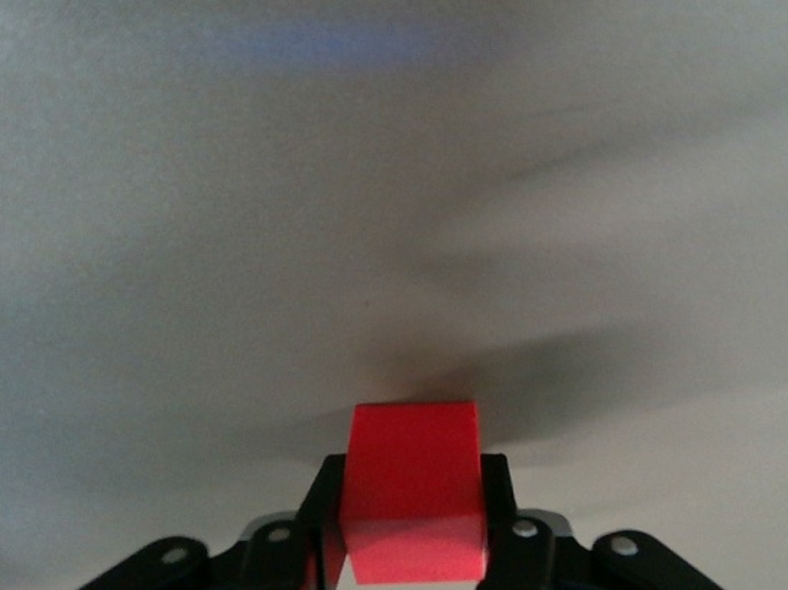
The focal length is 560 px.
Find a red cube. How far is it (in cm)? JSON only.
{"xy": [414, 493], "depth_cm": 13.7}
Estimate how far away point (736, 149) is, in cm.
11.7
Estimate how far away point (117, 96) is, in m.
0.107
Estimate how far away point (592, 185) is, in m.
0.121
